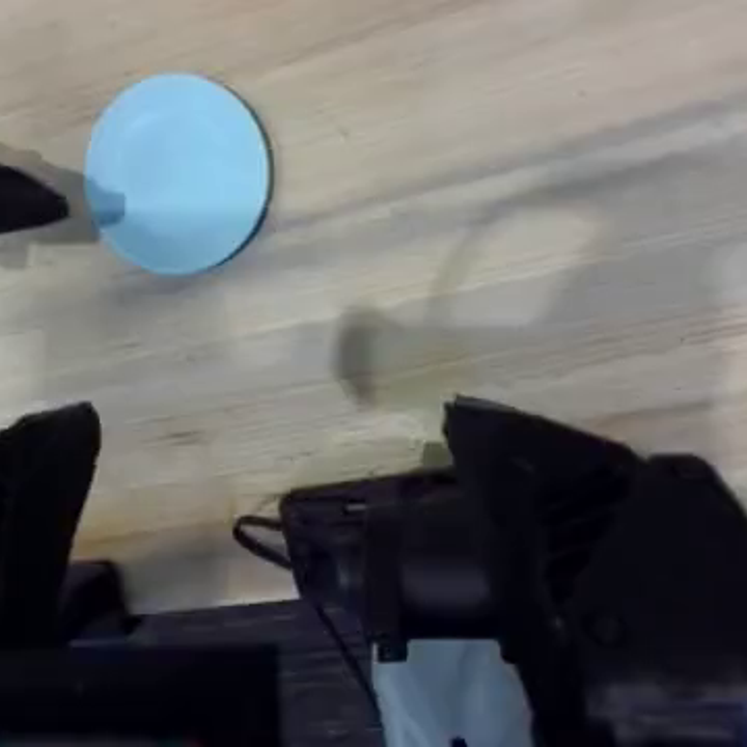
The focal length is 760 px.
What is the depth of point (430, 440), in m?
0.434
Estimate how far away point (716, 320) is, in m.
0.389
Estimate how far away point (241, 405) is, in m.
0.460
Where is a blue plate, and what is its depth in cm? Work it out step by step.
Pixel: (179, 171)
Edge pixels: (178, 75), (178, 274)
Apparent span = 274 − 75 = 199 px
Real span ≈ 11.4 cm
Depth = focal length × real span ÷ apparent span = 760 × 11.4 ÷ 199 = 43.5 cm
